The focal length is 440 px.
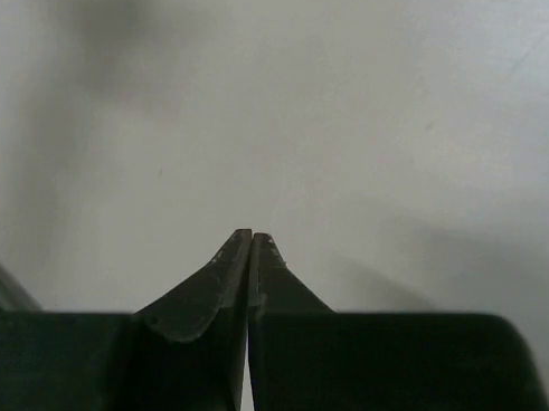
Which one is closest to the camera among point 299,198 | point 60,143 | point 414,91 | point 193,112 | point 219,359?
point 219,359

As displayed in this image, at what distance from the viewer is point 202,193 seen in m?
0.313

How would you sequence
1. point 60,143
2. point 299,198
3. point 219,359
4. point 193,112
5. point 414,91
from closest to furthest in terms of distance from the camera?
point 219,359, point 414,91, point 299,198, point 193,112, point 60,143

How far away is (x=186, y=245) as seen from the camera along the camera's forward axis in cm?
32.6

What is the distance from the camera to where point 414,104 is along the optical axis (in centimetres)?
22.3

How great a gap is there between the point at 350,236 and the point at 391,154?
5.1 cm

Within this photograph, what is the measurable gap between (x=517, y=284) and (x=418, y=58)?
0.389ft

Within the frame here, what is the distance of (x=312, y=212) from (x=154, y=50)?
0.603 feet

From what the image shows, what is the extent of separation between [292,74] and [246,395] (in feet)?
0.705

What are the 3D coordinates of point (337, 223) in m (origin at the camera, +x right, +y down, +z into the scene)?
(0.036, 0.010, 0.253)

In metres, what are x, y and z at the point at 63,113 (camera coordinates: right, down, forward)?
(-0.203, -0.089, 0.414)

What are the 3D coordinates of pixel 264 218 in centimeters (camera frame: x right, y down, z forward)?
(-0.7, 0.8, 28.3)

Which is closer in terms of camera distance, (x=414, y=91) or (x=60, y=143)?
(x=414, y=91)

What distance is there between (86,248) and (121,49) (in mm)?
182

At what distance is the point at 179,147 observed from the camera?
0.324 meters

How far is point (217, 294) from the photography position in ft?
0.308

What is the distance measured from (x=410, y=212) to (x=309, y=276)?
0.074m

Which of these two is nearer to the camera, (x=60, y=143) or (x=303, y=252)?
(x=303, y=252)

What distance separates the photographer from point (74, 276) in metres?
0.421

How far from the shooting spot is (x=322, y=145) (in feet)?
0.836

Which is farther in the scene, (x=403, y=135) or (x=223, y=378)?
(x=403, y=135)

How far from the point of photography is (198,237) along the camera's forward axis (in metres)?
0.319

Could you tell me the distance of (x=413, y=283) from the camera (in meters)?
0.229
